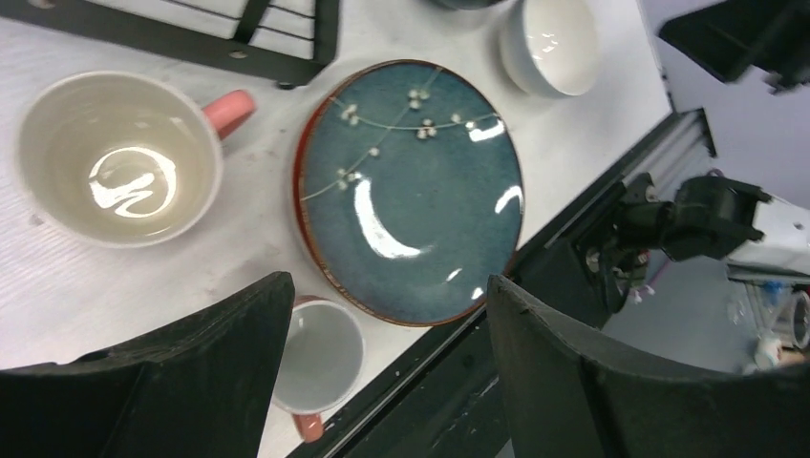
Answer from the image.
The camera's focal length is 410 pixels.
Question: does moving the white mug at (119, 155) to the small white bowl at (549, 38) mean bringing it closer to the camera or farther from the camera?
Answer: farther

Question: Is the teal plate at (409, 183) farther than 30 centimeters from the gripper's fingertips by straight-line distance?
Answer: no

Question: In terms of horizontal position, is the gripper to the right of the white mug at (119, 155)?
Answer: yes

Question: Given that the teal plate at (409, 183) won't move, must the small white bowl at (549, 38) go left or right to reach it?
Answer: left

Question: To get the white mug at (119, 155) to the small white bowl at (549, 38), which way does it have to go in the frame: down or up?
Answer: up

